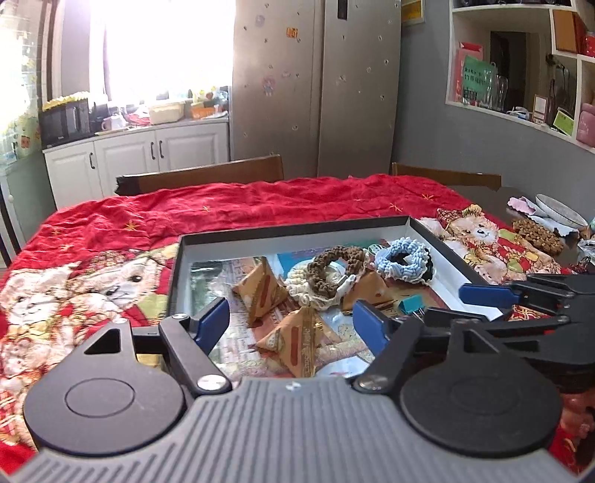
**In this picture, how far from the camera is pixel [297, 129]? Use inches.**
It's about 52.4 in away.

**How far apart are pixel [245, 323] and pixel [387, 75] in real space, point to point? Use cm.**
Roughly 152.6 cm.

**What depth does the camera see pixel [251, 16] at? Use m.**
It's about 0.986 m away.

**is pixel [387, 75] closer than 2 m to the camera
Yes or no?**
yes

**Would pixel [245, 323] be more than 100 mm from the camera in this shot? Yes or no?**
yes

